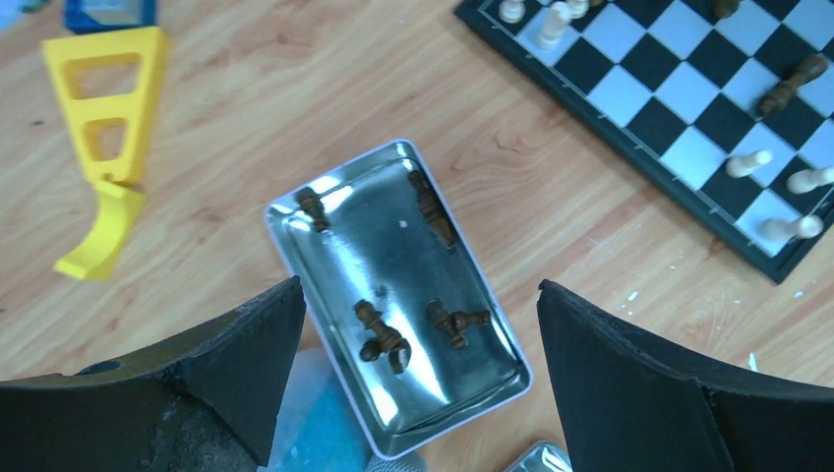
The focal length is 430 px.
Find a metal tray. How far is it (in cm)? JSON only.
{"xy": [378, 258], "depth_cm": 33.2}
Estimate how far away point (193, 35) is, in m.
0.356
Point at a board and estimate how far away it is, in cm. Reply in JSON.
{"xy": [658, 71], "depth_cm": 31.9}
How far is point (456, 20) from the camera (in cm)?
35.0
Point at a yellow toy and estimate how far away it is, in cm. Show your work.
Pixel: (88, 263)
Opposite edges: (78, 278), (122, 187)
Size in pixels = √((122 - 78)² + (278 - 187)²) = 101 px
Real size ≈ 7.6 cm
Distance from the camera = focal length · real size / size in pixels = 430 · 7.6 / 101 = 32.4 cm
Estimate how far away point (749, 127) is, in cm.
31.3
